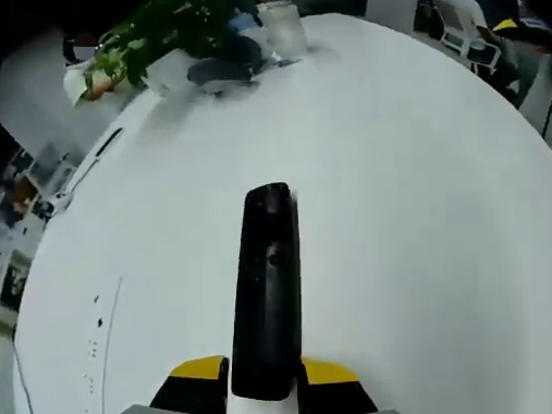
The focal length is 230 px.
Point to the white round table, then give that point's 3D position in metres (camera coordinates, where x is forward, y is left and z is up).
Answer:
(428,214), at (0.149, -0.116, -0.001)

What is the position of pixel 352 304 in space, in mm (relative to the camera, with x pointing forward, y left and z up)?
(131, -49, -60)

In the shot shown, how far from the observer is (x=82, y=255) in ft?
0.88

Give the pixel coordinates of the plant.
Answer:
(172, 34)

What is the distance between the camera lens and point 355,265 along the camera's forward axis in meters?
0.14

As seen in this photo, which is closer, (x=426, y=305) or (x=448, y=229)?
(x=426, y=305)

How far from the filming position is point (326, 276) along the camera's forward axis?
147mm

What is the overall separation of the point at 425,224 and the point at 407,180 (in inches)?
1.74

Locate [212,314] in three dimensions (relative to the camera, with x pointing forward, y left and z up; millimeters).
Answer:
(154, 47, -79)

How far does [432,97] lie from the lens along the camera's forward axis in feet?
0.76

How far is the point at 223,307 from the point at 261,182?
0.388ft

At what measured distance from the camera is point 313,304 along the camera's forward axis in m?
0.14

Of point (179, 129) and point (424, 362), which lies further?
point (179, 129)

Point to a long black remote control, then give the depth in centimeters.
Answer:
(267, 285), 13.6 centimeters

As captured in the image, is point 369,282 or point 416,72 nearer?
point 369,282

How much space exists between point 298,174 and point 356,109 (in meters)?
0.12

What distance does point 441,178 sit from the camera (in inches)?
6.40

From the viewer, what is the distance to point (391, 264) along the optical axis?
0.14 meters

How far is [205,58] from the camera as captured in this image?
39.2 cm

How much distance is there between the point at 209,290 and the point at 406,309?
0.14 m
